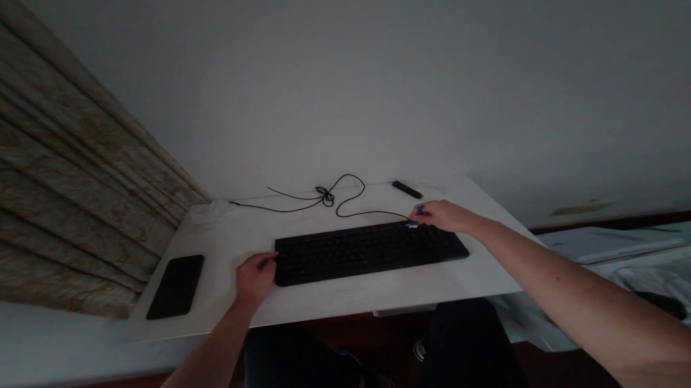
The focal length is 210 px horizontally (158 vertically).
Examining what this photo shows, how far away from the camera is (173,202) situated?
0.545 m

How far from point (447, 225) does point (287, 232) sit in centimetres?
36.1

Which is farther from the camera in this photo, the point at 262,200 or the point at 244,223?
the point at 262,200

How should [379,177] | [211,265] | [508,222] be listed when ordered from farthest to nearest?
[379,177], [508,222], [211,265]

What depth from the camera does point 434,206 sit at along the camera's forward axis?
40.6cm

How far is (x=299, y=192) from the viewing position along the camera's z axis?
634 millimetres

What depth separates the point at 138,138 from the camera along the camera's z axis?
0.422 m

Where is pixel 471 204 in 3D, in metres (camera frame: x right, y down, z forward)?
(0.343, 0.041, 0.592)

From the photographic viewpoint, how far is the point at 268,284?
0.367m

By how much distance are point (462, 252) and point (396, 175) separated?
342 mm

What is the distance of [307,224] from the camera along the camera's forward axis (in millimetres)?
538

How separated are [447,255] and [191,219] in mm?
660

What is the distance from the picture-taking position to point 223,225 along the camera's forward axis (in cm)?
53.8

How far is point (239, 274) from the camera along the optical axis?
0.376 metres

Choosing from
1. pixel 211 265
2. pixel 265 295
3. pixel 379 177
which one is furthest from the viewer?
pixel 379 177

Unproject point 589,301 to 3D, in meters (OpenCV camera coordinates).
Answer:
(0.255, 0.150, 0.219)

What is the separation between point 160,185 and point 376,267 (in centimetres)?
57.1

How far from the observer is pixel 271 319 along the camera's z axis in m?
0.340

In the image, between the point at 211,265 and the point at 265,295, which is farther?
the point at 211,265

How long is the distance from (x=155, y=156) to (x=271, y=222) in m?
0.327

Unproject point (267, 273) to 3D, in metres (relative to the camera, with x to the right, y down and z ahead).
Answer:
(-0.148, 0.201, 0.376)

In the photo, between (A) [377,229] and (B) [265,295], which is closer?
(B) [265,295]

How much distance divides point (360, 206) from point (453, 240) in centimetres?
25.2
